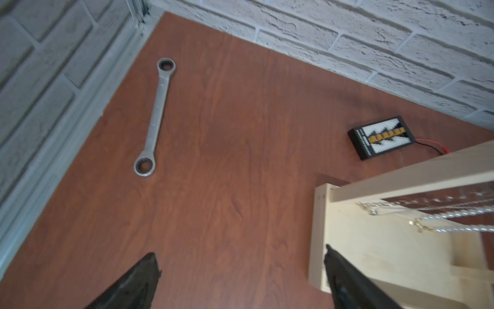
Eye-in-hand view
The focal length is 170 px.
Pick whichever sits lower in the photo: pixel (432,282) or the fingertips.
pixel (432,282)
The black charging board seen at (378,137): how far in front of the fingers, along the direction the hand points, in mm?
290 mm
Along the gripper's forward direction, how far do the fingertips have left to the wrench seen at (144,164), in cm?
20 cm
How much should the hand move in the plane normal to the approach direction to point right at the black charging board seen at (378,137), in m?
0.29 m to the right, 0.04 m down
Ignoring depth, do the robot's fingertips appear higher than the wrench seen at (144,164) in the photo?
no
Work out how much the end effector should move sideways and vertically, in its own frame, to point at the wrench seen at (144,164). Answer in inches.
7 in to the left, 2 in down
